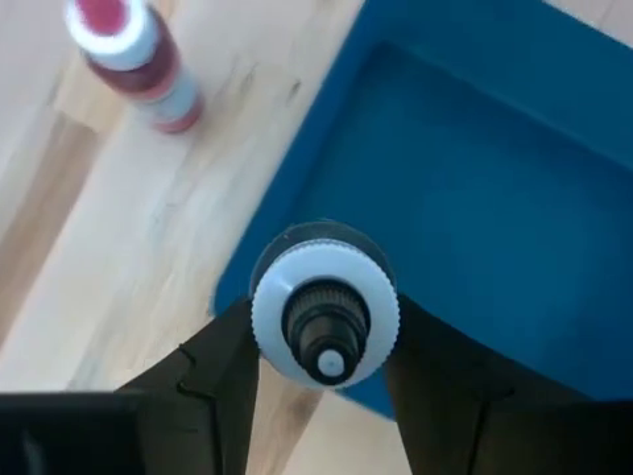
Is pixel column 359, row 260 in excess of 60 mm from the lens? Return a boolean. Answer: True
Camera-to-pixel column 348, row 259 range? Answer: About 78 mm.
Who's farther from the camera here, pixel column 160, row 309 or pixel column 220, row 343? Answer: Pixel column 160, row 309.
